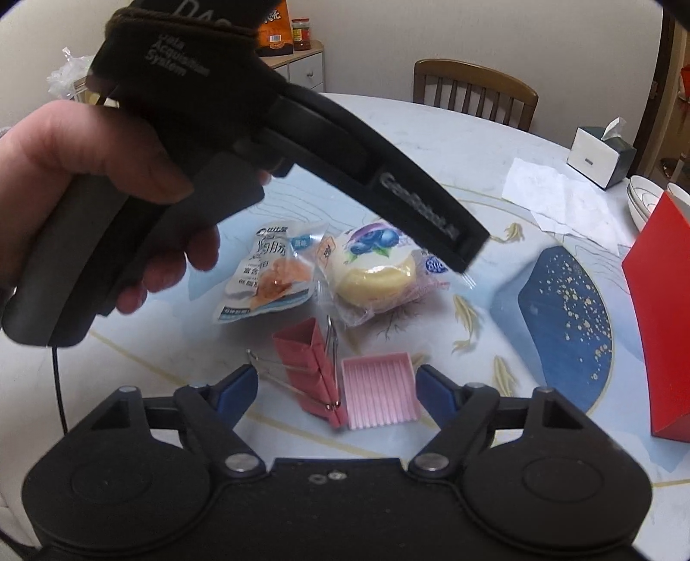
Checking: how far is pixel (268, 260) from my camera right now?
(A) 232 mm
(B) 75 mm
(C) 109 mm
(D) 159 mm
A

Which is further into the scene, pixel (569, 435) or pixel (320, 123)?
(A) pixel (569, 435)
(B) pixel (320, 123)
B

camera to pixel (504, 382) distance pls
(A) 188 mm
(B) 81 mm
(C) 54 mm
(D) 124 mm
A

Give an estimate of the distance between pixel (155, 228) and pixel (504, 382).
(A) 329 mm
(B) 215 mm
B

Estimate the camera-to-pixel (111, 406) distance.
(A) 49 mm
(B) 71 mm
B

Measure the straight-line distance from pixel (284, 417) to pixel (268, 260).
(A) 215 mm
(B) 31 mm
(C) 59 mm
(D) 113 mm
D

